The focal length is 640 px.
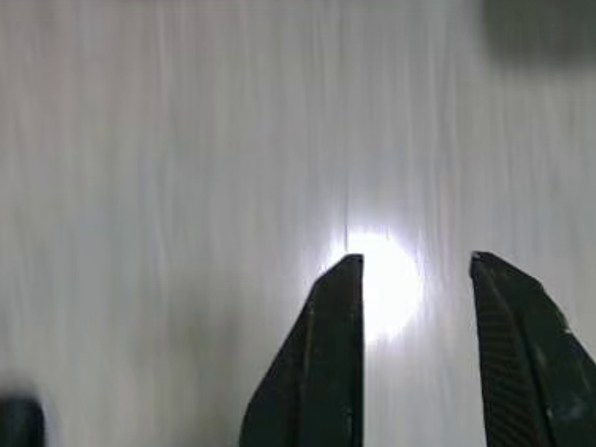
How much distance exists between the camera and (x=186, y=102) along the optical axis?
714mm

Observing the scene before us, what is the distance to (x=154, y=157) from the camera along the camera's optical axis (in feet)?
2.321

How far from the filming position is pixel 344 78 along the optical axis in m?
0.714

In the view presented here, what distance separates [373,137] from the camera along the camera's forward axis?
706 millimetres

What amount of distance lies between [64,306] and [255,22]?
0.369 metres

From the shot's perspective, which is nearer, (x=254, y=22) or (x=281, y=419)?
(x=281, y=419)

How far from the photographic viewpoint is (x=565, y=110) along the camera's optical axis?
2.326 feet

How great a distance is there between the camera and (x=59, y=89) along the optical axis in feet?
2.356

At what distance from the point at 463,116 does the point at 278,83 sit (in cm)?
21.2

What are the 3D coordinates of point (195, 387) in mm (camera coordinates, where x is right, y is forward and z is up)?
(-105, 690, -170)

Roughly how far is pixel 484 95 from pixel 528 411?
2.246 ft

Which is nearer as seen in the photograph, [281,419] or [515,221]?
[281,419]

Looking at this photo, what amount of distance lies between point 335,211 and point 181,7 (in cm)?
29.0

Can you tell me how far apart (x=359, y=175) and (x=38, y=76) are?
1.205 ft

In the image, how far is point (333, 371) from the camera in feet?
0.260

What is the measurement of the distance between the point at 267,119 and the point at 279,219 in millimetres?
112

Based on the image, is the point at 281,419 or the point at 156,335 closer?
the point at 281,419

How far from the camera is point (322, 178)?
2.303ft

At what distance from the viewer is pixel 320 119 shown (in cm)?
71.0

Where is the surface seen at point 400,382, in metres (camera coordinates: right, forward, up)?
(0.111, 0.689, -0.170)

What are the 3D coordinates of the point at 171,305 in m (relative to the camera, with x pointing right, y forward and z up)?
(-0.130, 0.688, -0.084)
